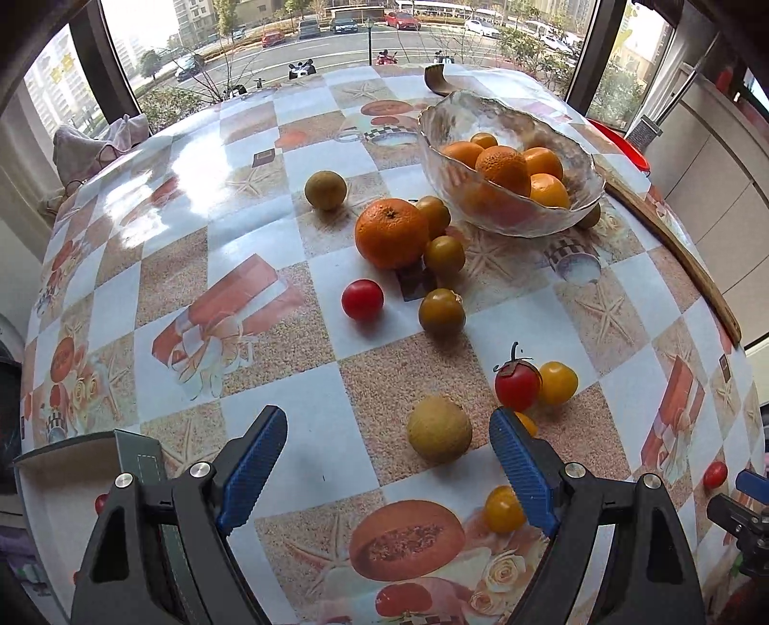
Query: For grasp planning, which is the physically smaller object: the orange at (390, 229) or the rough yellow round fruit at (439, 428)?
Result: The rough yellow round fruit
Query: Regarding the picture, is the orange at (390, 229) down or up from the rough yellow round fruit at (439, 428)?
Result: Up
